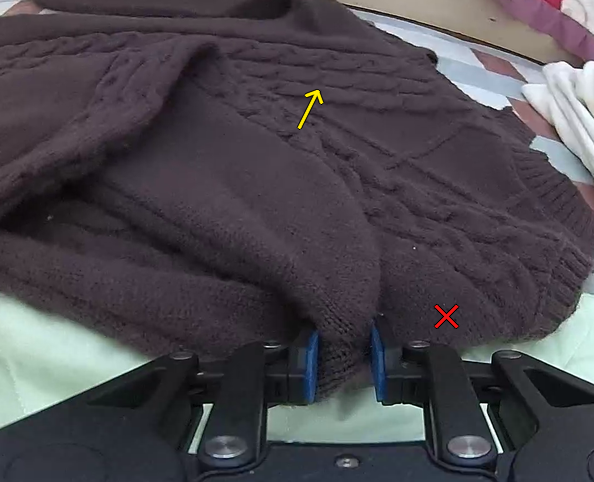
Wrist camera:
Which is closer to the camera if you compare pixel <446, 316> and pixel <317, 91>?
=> pixel <446, 316>
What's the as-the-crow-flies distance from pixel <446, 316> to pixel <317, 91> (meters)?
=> about 0.189 m
